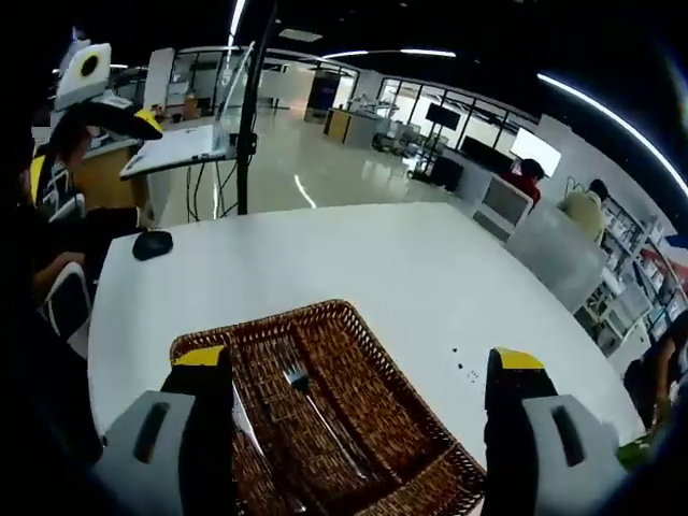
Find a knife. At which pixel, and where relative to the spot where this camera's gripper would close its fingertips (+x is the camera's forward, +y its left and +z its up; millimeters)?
(243, 426), offset (51, 141, -147)

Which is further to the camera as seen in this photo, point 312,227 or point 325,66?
point 325,66

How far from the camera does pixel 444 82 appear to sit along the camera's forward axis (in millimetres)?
4077

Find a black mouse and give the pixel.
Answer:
[152,244]

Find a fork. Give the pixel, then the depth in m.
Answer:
(296, 378), 0.249 m

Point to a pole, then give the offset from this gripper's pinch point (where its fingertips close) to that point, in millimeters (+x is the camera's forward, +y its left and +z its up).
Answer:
(245, 118), offset (366, 316, 419)

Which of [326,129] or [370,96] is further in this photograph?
[370,96]

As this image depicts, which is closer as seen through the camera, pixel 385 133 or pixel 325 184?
pixel 325 184

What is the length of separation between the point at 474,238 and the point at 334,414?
2.380ft

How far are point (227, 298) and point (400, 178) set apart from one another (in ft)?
12.389

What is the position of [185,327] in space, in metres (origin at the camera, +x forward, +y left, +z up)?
(0.252, 0.253, -0.113)

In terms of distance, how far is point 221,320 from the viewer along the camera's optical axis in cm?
28.5

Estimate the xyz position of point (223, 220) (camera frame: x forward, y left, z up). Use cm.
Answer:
(46.4, 31.2, 7.0)

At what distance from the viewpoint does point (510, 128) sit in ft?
11.854

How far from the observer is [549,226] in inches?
27.75

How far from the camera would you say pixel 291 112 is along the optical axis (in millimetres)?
5139

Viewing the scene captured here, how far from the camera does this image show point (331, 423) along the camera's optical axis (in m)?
0.214

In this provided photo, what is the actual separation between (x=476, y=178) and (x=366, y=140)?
8.334 feet

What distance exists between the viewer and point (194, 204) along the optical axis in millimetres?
1760

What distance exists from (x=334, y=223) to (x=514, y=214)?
155.6 cm

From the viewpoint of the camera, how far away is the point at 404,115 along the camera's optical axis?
508.7 centimetres
